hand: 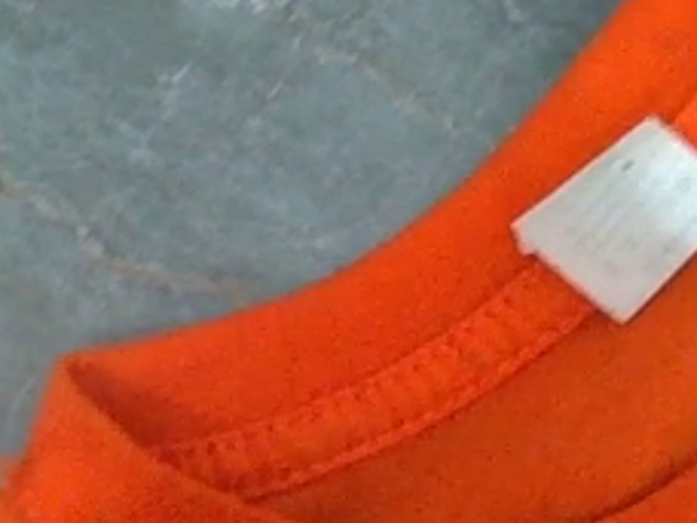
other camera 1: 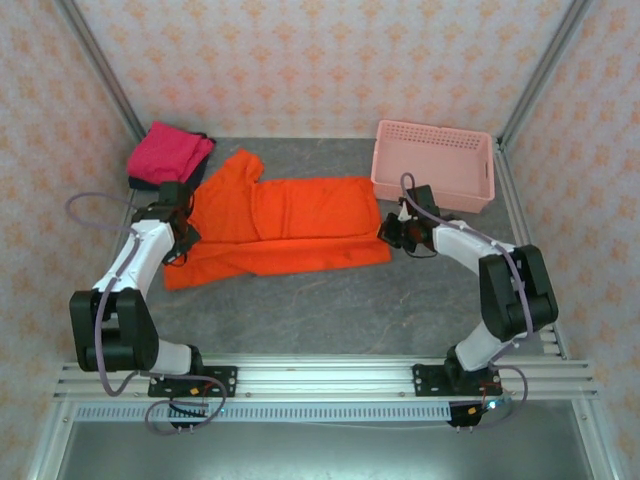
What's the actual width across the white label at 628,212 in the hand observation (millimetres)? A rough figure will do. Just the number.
27
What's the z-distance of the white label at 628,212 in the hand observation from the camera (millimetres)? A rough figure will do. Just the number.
178
